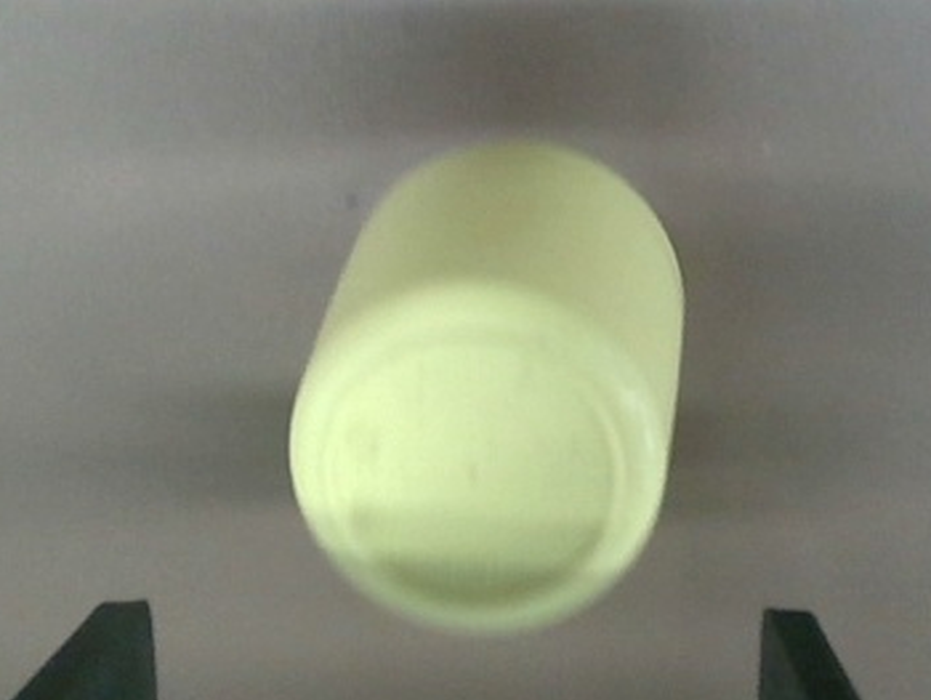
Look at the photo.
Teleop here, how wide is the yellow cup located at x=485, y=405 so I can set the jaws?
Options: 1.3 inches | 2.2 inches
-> 2.2 inches
